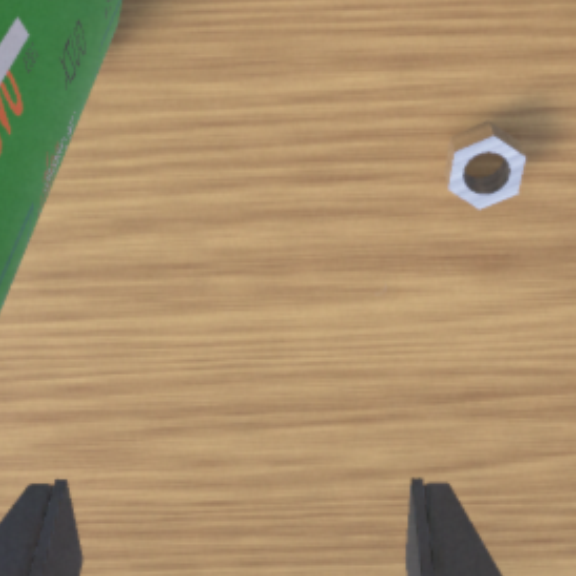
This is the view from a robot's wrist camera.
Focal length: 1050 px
Q: How far does the point at column 234, row 432 sit from the nut at column 492, row 183, in meters? Roughly is fine. Tell me briefly.
A: 0.10 m or so.
Q: Quick one: depth of the point at column 47, row 72, in meters? Roughly is fine. Tell me briefly.
A: 0.15 m, roughly.
Q: More than 0.1 m between the camera and the point at column 234, row 432? True or false?
A: true
